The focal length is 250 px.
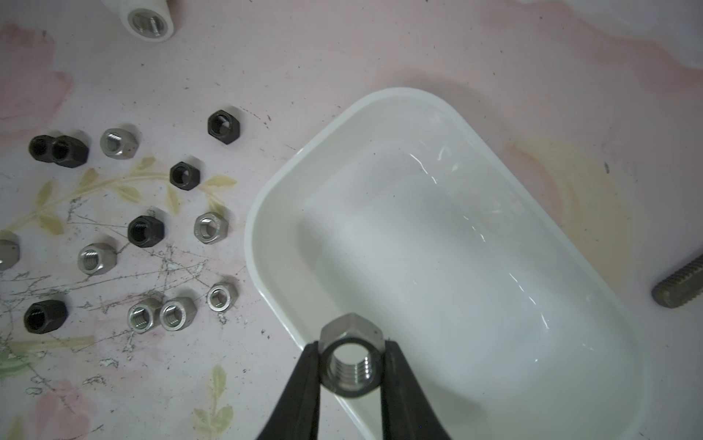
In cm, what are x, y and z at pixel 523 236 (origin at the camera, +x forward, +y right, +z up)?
(17.3, 12.3, -1.3)

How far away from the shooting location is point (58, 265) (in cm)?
22.9

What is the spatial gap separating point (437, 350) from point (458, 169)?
0.455 ft

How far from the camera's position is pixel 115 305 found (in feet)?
0.734

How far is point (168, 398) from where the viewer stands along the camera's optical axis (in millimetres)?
215

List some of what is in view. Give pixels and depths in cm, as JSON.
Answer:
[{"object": "storage box", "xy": [380, 93], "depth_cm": 15.9}]

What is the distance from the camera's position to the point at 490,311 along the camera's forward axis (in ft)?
0.670

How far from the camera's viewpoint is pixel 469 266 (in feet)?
0.682

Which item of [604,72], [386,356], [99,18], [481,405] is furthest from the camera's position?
[99,18]

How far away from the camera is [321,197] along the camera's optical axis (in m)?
0.220

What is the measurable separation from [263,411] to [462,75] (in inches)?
12.86

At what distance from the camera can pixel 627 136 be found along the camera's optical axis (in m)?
0.212

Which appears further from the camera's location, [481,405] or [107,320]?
[107,320]

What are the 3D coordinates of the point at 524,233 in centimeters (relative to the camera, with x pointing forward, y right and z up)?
(16.9, 12.1, -1.1)

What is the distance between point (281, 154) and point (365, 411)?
20.2 centimetres

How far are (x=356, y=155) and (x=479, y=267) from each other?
0.138 metres

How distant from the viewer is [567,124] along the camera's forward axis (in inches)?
8.47

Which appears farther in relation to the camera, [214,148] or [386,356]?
[214,148]
